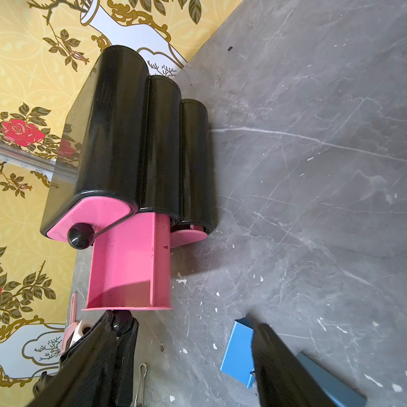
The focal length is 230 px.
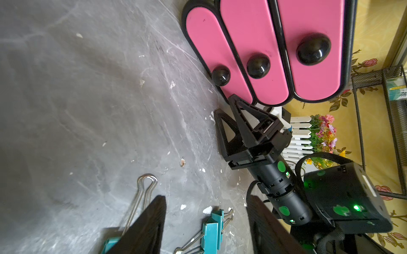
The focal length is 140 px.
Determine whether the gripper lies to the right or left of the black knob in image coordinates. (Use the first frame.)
right
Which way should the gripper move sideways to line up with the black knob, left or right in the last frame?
right
